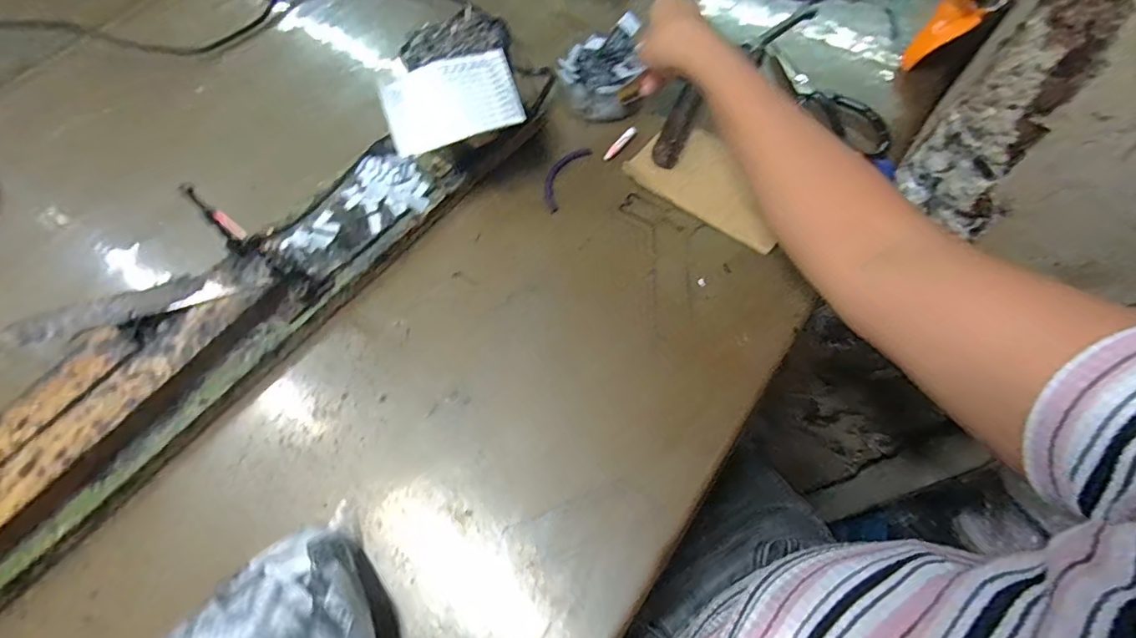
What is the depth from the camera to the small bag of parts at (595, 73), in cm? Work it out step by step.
Opposite edges: (627, 11), (627, 117)
True span across the line of sight ≈ 11.1 cm
Span in the image = 117 - 11 = 106 px
Focal length ≈ 510 px
Distance = focal length * true span / span in the image = 510 * 11.1 / 106 = 53.4 cm
